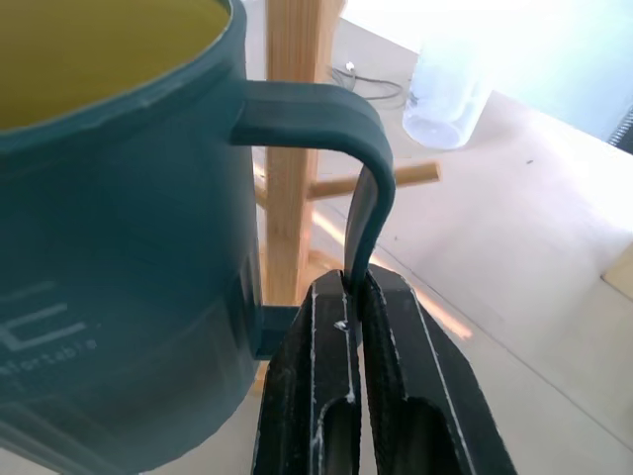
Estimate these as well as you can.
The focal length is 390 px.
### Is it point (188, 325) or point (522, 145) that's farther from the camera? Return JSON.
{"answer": "point (522, 145)"}

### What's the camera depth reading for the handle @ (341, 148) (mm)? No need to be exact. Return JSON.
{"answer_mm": 69}

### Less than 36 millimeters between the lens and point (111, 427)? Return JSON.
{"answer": false}

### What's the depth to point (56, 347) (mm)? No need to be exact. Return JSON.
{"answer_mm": 63}

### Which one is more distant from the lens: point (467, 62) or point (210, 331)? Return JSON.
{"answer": "point (467, 62)"}

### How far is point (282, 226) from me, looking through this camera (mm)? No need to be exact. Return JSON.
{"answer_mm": 185}

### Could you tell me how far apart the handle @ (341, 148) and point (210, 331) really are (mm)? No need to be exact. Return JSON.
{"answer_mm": 46}

